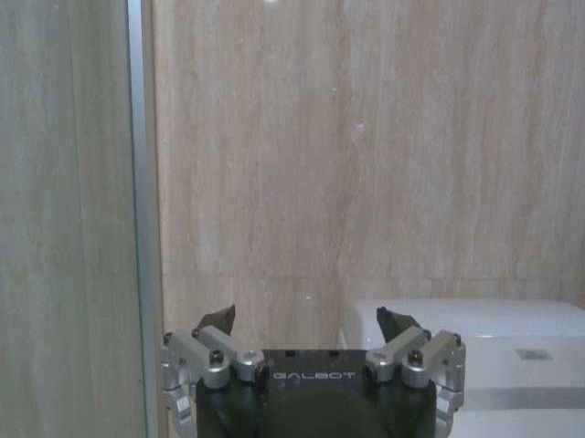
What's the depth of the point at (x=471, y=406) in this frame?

34.1 cm.

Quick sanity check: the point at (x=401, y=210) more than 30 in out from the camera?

No.

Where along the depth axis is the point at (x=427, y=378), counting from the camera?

12.8 cm.

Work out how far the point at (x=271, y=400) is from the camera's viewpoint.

12.5 cm.

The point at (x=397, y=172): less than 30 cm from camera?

No.

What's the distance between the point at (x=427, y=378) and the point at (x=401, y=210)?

51.6 cm.

